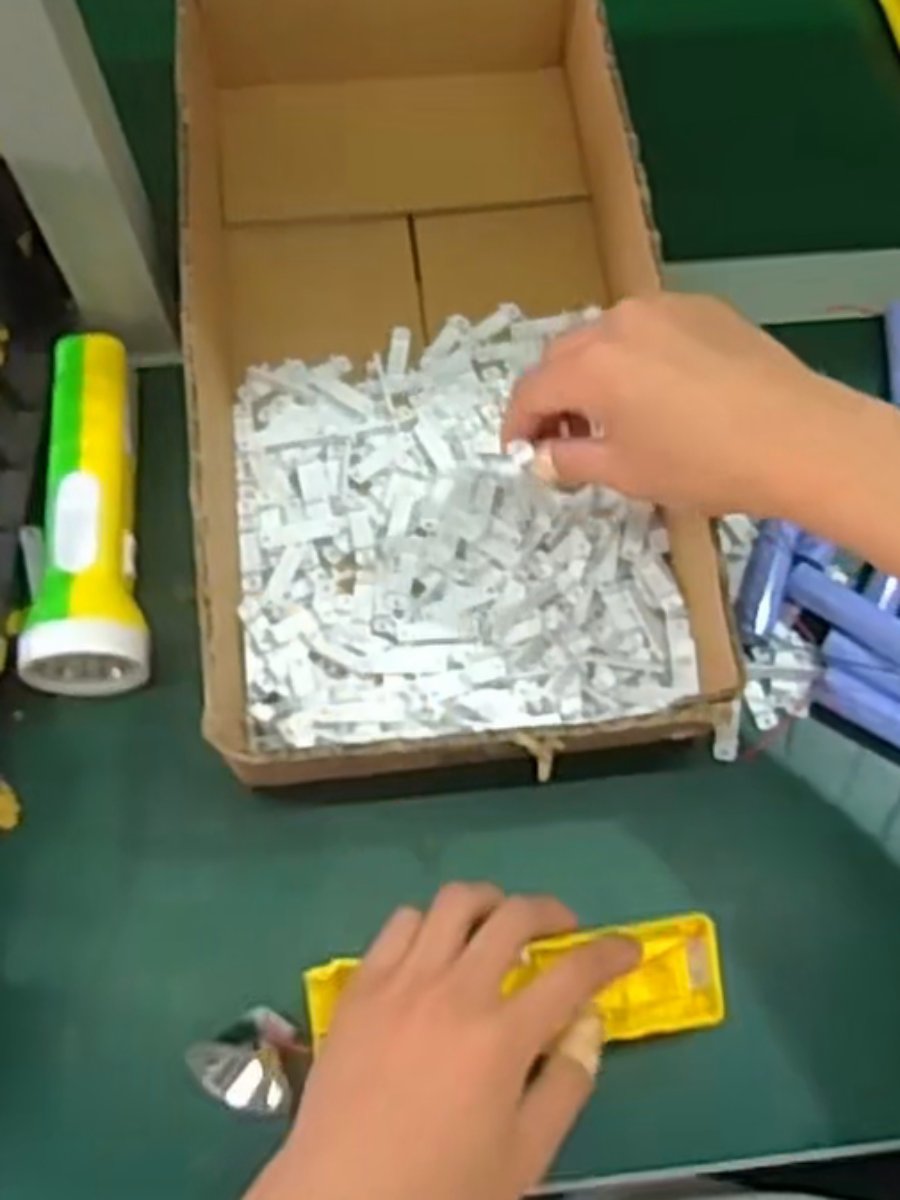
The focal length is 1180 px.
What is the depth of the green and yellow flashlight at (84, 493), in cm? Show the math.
Endpoints: (84, 332), (81, 699)
Physical size ≈ 16.9 cm
Size in the image = sqrt((84 - 81)^2 + (699 - 332)^2) = 367 px
Depth = focal length * physical size / size in the image = 1180 * 16.9 / 367 = 54.3 cm
